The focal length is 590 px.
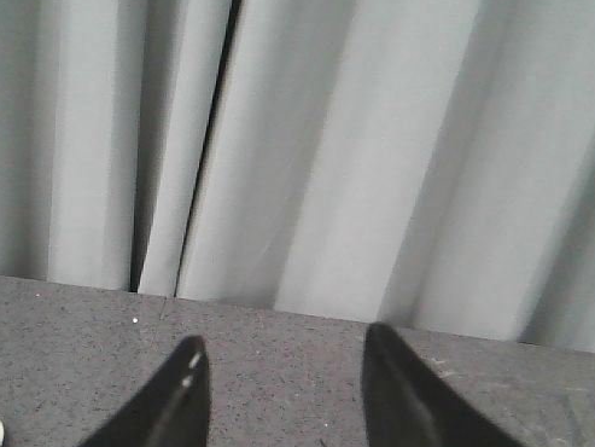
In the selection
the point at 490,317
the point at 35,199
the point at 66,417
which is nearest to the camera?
the point at 66,417

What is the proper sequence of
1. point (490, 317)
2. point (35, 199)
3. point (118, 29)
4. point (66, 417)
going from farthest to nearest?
point (490, 317) > point (35, 199) > point (118, 29) > point (66, 417)

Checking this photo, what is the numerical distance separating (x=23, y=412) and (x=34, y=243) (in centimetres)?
24.1

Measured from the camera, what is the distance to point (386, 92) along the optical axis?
598 mm

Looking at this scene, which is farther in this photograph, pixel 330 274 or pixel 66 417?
pixel 330 274

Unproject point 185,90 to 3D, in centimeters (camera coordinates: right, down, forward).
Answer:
(-10.7, -12.7, 56.1)

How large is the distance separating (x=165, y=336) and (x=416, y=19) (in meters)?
0.397

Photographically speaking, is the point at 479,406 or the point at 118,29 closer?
the point at 118,29

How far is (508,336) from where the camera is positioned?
72.1cm

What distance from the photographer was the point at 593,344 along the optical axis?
74.3cm

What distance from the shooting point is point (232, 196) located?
61.8 centimetres

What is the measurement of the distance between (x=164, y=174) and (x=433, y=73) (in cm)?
28.5

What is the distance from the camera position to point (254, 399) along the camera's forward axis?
0.551 m

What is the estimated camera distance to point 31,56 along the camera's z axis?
580mm

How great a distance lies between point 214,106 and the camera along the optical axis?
588 millimetres

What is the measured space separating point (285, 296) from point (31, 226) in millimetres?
303

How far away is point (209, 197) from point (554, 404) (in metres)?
0.413

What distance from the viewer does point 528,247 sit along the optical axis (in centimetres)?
67.3

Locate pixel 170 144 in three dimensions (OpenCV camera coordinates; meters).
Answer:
(-0.126, -0.079, 0.587)

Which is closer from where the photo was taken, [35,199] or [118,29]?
[118,29]

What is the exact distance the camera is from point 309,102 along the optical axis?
61.6 cm

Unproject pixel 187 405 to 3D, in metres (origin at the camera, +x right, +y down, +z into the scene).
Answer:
(-0.016, 0.027, 0.088)

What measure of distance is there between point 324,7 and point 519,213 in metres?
0.306
